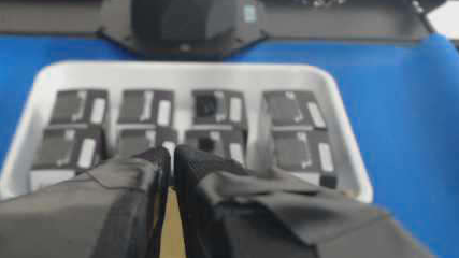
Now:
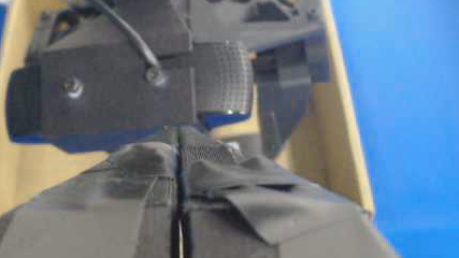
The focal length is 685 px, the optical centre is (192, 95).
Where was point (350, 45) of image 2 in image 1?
out of view
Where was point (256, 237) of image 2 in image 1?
on the gripper
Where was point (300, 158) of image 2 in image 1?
out of view
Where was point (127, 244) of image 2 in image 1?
on the gripper
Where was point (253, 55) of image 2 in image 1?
out of view
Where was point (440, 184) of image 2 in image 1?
out of view
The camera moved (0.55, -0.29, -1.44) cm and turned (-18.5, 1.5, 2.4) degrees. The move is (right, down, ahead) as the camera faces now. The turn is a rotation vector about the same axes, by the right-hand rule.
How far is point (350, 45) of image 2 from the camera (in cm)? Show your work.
In image 1: out of view, so can't triangulate
Depth ≈ 51.2 cm
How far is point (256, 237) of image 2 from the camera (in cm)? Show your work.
In image 1: it moves with the camera, so can't triangulate
Depth ≈ 6.6 cm
